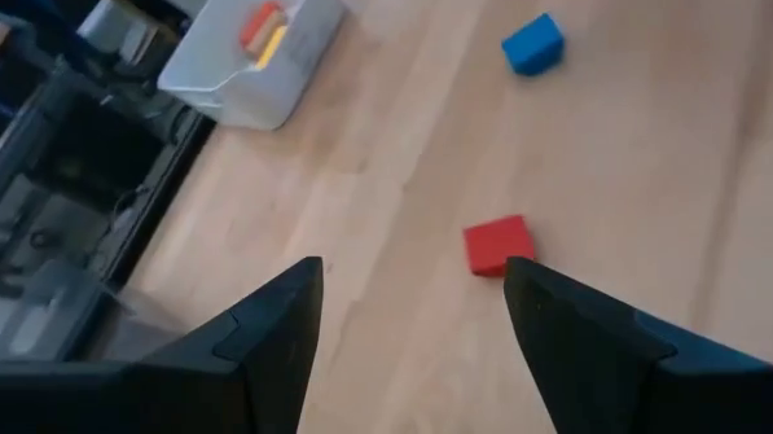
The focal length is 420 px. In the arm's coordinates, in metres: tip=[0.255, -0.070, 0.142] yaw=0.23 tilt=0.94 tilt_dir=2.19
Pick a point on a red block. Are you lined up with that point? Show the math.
Red block: pixel (499, 240)
Spot straight below the gripper: (519, 360)
Gap right in the picture ~ 0.002 m
Gap up in the picture ~ 0.066 m
Picture right, in the arm's axes = (cos(yaw), sin(yaw)) = (cos(0.23), sin(0.23)) = (0.974, 0.228)
Picture up, in the arm's axes = (-sin(yaw), cos(yaw)) = (-0.228, 0.974)
Move = gap right * picture right + gap up * picture up = 0.002 * (0.974, 0.228) + 0.066 * (-0.228, 0.974) = (-0.013, 0.065) m
Goal = tip + move = (0.255, -0.070) + (-0.013, 0.065) = (0.242, -0.005) m
Distance to move = sqrt((-0.013)**2 + 0.065**2) = 0.066 m
Lined up (within 0.02 m)? 0.066 >= 0.02, so no
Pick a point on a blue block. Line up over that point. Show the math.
Blue block: pixel (532, 47)
Spot straight below the gripper: (519, 360)
Gap right in the picture ~ 0.046 m
Gap up in the picture ~ 0.207 m
Picture right, in the arm's axes = (cos(yaw), sin(yaw)) = (cos(0.23), sin(0.23)) = (0.974, 0.228)
Picture up, in the arm's axes = (-sin(yaw), cos(yaw)) = (-0.228, 0.974)
Move = gap right * picture right + gap up * picture up = 0.046 * (0.974, 0.228) + 0.207 * (-0.228, 0.974) = (-0.002, 0.212) m
Goal = tip + move = (0.255, -0.070) + (-0.002, 0.212) = (0.253, 0.142) m
Distance to move = sqrt((-0.002)**2 + 0.212**2) = 0.212 m
Lined up before the move (within 0.02 m)? 0.212 >= 0.02, so no
